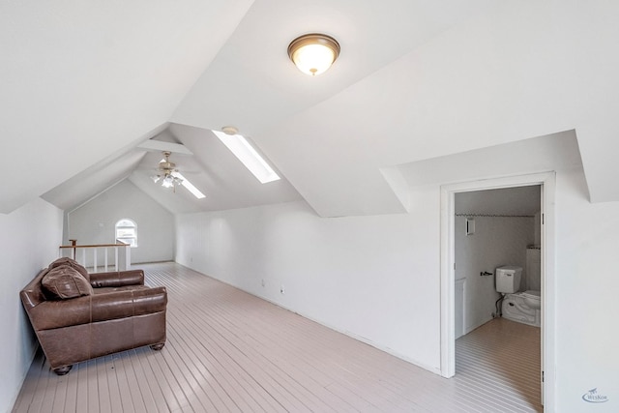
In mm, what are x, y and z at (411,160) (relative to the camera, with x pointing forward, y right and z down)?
(2406, 839, -382)

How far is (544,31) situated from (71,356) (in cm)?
411

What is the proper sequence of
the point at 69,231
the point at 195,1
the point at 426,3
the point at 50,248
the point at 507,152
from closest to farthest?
the point at 195,1 < the point at 426,3 < the point at 507,152 < the point at 50,248 < the point at 69,231

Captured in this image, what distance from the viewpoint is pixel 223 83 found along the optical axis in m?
1.86

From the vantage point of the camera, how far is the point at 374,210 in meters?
3.25

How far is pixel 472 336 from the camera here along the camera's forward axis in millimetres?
3697

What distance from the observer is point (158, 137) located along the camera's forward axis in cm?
578

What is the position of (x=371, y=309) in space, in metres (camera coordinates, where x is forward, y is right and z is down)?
(3.35, 0.71, 1.19)

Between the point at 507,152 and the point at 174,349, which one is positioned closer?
the point at 507,152

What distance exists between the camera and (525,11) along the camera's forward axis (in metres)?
1.26

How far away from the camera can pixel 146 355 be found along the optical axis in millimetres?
3113

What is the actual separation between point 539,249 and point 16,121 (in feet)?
19.2

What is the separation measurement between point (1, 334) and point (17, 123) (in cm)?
180

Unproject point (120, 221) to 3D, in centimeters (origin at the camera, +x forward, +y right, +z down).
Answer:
(957, -618, 51)

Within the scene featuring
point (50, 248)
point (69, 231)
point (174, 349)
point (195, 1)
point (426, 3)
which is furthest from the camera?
point (69, 231)

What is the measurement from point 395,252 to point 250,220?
3.43 m

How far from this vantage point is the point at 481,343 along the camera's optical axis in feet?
11.3

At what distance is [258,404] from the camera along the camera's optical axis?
226 cm

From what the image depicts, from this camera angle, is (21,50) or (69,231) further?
(69,231)

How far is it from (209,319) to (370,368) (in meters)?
2.54

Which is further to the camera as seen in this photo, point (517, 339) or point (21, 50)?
point (517, 339)

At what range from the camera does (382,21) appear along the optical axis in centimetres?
137

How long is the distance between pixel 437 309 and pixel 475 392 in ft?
2.24
